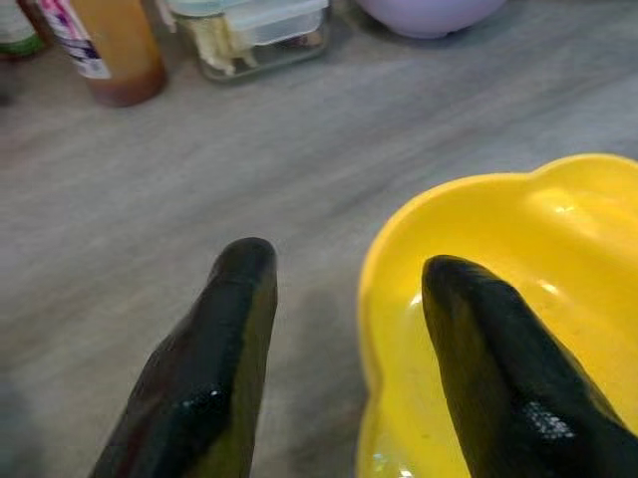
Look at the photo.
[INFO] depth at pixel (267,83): 10.4 inches
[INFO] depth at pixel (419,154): 8.7 inches
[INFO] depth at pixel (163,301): 6.9 inches
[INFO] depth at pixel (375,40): 11.3 inches
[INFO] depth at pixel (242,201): 8.2 inches
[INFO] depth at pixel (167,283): 7.1 inches
